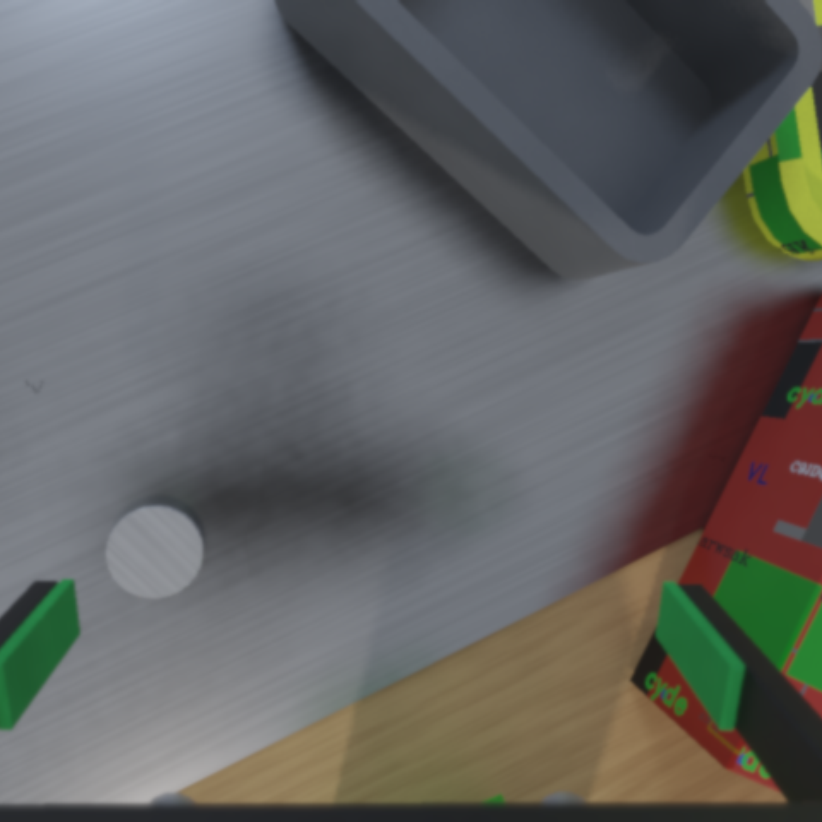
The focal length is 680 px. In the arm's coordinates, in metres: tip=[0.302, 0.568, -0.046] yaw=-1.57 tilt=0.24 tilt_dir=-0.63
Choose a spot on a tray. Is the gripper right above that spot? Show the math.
Tray: at (588, 96)
Where the gripper would land: (345, 539)
Gap right in the picture ~ 0.058 m
Gap up in the picture ~ 0.108 m
Picture right, in the arm's axes = (cos(yaw), sin(yaw)) = (cos(-1.57), sin(-1.57)) = (0.001, -1.000)
Picture up, in the arm's axes = (-sin(yaw), cos(yaw)) = (1.000, 0.001)
Move = gap right * picture right + gap up * picture up = 0.058 * (0.001, -1.000) + 0.108 * (1.000, 0.001) = (0.108, -0.058) m
Goal = tip + move = (0.302, 0.568) + (0.108, -0.058) = (0.410, 0.510) m
Distance to move = sqrt(0.108**2 + (-0.058)**2) = 0.123 m
Lined up (within 0.02 m)? 0.123 >= 0.02, so no
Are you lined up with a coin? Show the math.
Coin: at (154, 552)
Where the gripper would land: (345, 539)
Gap right in the picture ~ -0.044 m
Gap up in the picture ~ -0.001 m
Picture right, in the arm's axes = (cos(yaw), sin(yaw)) = (cos(-1.57), sin(-1.57)) = (0.001, -1.000)
Picture up, in the arm's axes = (-sin(yaw), cos(yaw)) = (1.000, 0.001)
Move = gap right * picture right + gap up * picture up = -0.044 * (0.001, -1.000) + (-0.001) * (1.000, 0.001) = (-0.001, 0.044) m
Goal = tip + move = (0.302, 0.568) + (-0.001, 0.044) = (0.301, 0.612) m
Distance to move = sqrt((-0.001)**2 + 0.044**2) = 0.044 m
Lined up (within 0.02 m)? 0.044 >= 0.02, so no
